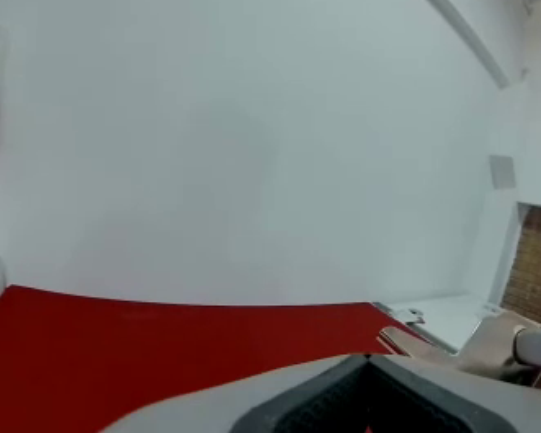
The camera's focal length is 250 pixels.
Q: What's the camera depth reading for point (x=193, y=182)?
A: 25.8 inches.
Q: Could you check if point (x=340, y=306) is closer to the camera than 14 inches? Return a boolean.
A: False
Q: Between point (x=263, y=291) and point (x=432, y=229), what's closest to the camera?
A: Point (x=263, y=291).
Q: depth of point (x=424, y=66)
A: 31.9 inches.
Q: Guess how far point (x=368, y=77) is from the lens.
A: 29.5 inches.
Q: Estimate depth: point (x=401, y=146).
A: 32.8 inches.
